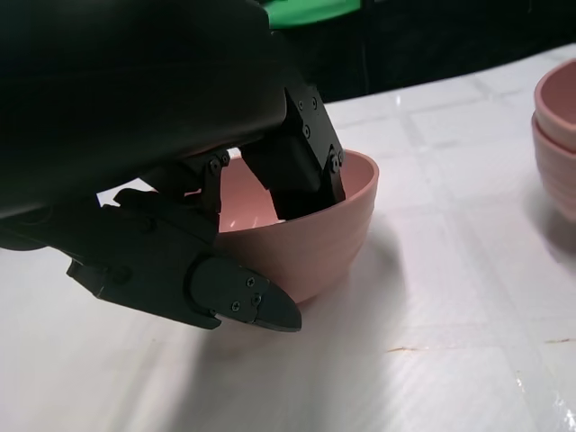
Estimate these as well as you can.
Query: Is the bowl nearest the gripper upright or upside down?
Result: Upright
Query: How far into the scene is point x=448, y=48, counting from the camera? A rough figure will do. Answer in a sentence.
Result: From the viewpoint of this photo, point x=448, y=48 is 661 millimeters away.
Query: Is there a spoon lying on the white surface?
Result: No, there is no spoon in view on the white surface.
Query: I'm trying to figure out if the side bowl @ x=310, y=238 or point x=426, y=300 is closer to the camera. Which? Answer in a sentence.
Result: When the side bowl @ x=310, y=238 and point x=426, y=300 are compared by distance to the camera, the closer is the side bowl @ x=310, y=238.
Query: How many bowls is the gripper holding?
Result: One bowl
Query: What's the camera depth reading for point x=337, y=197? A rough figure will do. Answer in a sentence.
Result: The camera is separated from point x=337, y=197 by 142 millimeters.
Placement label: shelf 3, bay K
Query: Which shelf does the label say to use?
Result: Shelf 3
